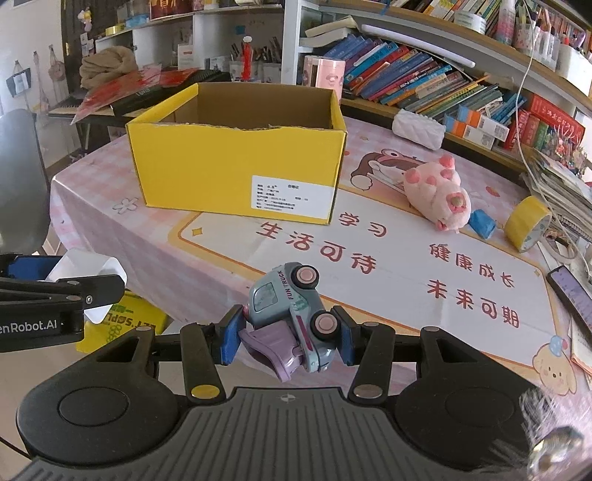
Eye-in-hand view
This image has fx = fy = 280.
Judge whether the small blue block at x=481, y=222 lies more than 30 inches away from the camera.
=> No
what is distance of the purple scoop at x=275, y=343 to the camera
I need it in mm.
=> 115 millimetres
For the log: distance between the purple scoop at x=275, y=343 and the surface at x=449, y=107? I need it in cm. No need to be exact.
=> 74 centimetres
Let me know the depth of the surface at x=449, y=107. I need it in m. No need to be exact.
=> 0.56 metres
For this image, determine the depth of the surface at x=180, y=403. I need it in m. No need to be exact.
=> 0.05 metres
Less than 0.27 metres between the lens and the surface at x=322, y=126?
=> No
